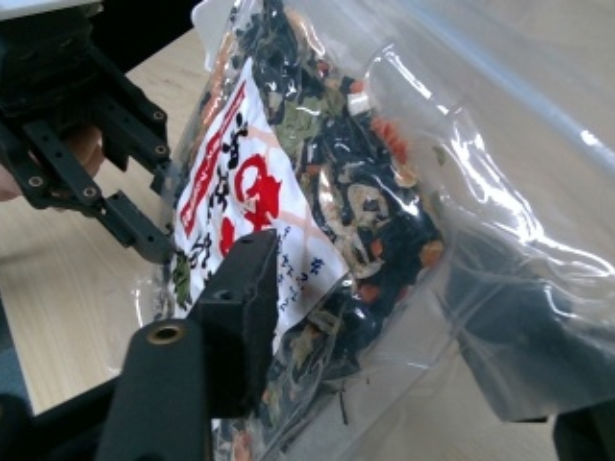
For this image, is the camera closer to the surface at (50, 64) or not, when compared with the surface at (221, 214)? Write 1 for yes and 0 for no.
0

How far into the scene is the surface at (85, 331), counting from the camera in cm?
29.1 cm

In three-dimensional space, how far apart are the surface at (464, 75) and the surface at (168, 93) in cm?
35.9 cm

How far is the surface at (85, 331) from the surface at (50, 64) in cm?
17.4 cm

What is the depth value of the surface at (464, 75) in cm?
29.0 cm

